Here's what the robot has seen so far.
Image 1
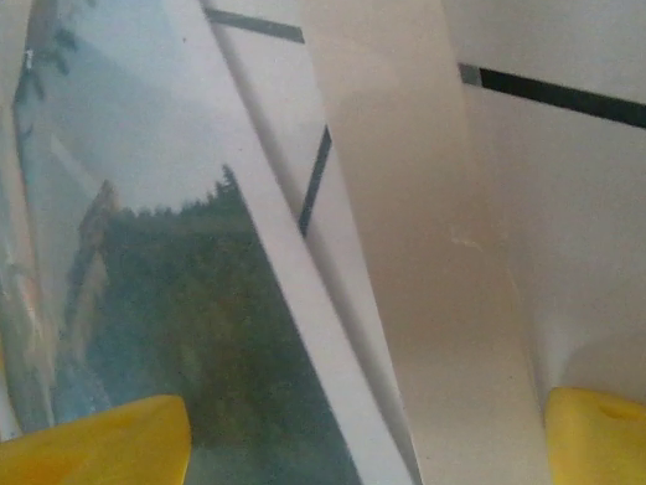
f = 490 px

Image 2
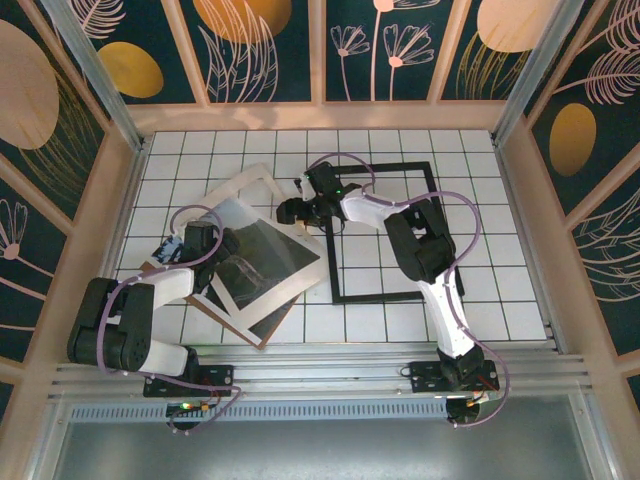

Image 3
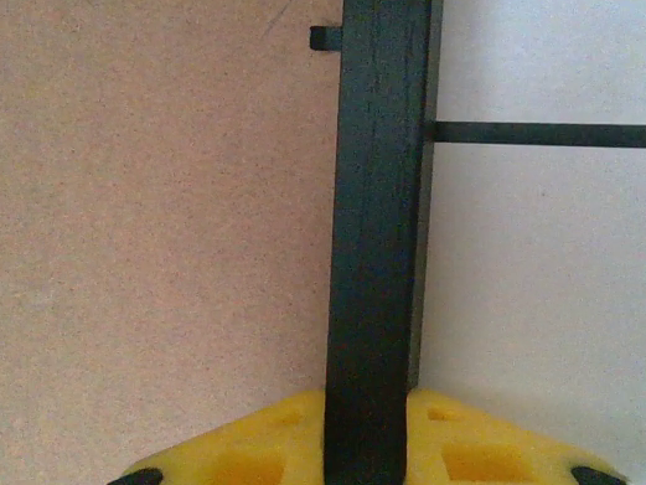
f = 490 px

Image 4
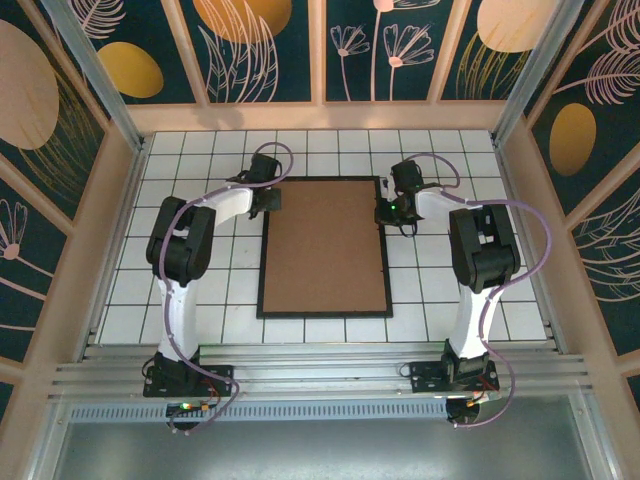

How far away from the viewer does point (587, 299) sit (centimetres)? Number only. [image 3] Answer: 8.6
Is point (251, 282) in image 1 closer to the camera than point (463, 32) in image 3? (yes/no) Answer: no
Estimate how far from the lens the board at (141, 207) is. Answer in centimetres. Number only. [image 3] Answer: 11.4
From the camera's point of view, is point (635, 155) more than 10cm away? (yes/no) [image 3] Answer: no
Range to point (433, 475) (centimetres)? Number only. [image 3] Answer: 6.1
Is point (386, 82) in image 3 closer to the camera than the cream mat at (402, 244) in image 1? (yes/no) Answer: yes
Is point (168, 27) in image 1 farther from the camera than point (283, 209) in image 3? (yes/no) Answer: yes
